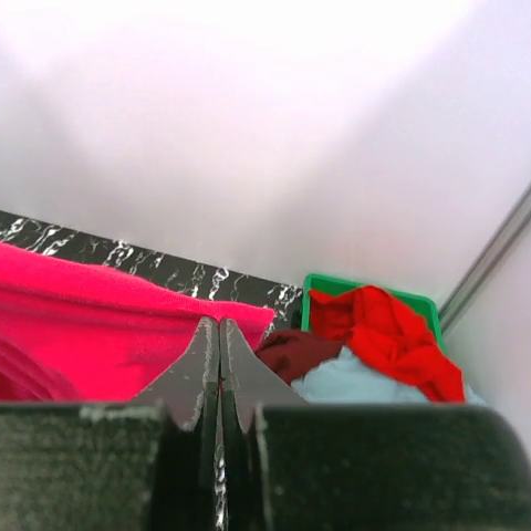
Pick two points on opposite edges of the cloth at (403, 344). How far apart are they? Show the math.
Real span ≈ 28.0 cm
Edge pixels: (313, 289), (461, 380)
Span in the image = √((461 - 313)² + (380 - 289)²) = 174 px
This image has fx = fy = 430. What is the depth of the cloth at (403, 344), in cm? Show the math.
Distance from the camera = focal length · real span / span in the image = 430 · 28.0 / 174 = 69.2 cm
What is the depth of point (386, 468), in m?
0.031
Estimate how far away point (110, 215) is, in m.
0.879
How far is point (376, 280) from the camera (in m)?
0.820
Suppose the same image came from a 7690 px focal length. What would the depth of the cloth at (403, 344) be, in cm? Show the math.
Distance from the camera = focal length · real span / span in the image = 7690 · 28.0 / 174 = 1237.5 cm
